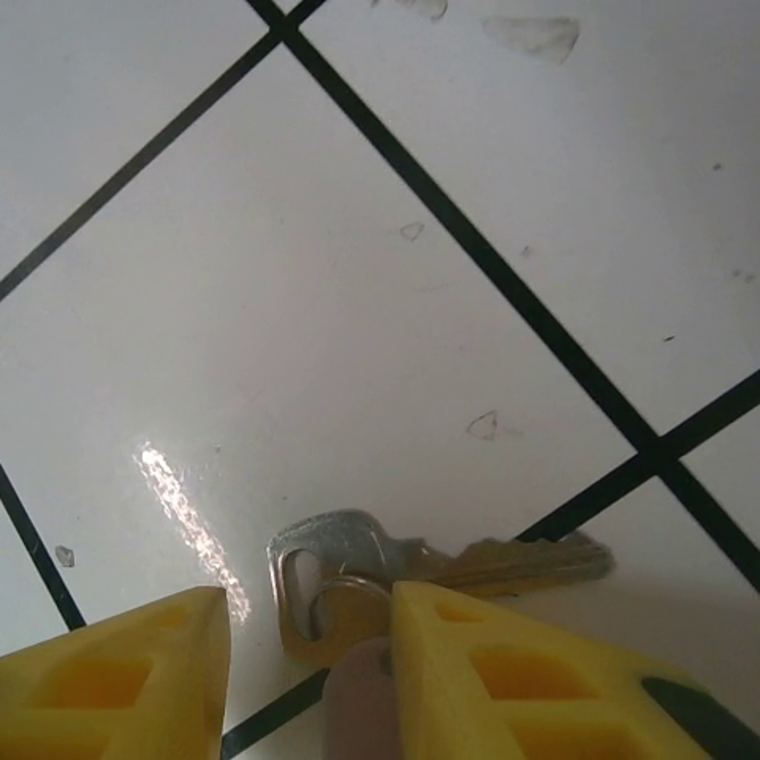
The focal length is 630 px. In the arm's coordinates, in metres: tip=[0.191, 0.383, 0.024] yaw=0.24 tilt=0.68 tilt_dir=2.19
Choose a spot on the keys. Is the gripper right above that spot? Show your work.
Keys: at (423, 567)
Where the gripper would land: (329, 603)
Error right in the picture ≈ 0.016 m
Error up in the picture ≈ 0.006 m
Picture right, in the arm's axes = (cos(yaw), sin(yaw)) = (cos(0.24), sin(0.24)) = (0.971, 0.238)
Picture up, in the arm's axes = (-sin(yaw), cos(yaw)) = (-0.238, 0.971)
Move = error right × picture right + error up × picture up = 0.016 × (0.971, 0.238) + 0.006 × (-0.238, 0.971) = (0.014, 0.010) m
New position = tip + move = (0.191, 0.383) + (0.014, 0.010) = (0.205, 0.393) m
Distance to move = √(0.014² + 0.010²) = 0.017 m
Lined up (within 0.02 m)? 0.017 < 0.02, so yes
